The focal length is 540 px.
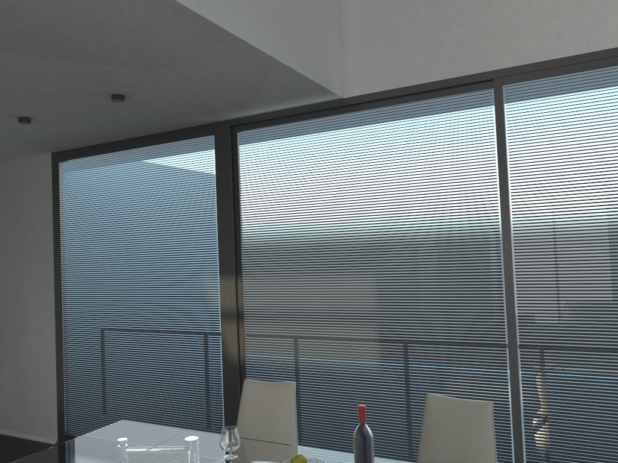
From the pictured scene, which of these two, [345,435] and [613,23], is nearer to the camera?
[613,23]

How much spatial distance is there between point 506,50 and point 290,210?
1734 millimetres

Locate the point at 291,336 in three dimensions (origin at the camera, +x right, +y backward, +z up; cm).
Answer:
(-12, -383, -75)

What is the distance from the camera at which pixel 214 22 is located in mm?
2391

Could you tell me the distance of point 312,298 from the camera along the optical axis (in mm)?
3736

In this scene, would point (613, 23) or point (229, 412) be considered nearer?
point (613, 23)

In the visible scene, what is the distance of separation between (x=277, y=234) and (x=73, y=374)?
2.47 meters

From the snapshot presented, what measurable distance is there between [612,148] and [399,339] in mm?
1653

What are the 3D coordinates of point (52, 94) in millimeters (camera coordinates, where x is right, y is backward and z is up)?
(-1586, -3314, 846)

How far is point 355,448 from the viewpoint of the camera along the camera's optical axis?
2030mm

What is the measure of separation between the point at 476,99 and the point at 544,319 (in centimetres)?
137

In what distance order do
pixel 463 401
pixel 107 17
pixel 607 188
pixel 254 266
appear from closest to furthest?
pixel 107 17, pixel 463 401, pixel 607 188, pixel 254 266

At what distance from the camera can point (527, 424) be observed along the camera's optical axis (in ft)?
10.1

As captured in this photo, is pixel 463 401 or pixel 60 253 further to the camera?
pixel 60 253

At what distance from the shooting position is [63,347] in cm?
489

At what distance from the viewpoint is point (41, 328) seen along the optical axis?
505cm

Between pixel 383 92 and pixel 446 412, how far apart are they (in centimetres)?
204

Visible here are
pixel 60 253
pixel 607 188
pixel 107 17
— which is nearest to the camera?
pixel 107 17

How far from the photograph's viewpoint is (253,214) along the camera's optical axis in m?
3.96

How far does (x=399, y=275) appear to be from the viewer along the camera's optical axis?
347 cm

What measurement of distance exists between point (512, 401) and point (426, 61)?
2124 mm

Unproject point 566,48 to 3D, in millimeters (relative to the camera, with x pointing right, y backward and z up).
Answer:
(1448, -3011, 1030)

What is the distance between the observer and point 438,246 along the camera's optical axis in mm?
3327
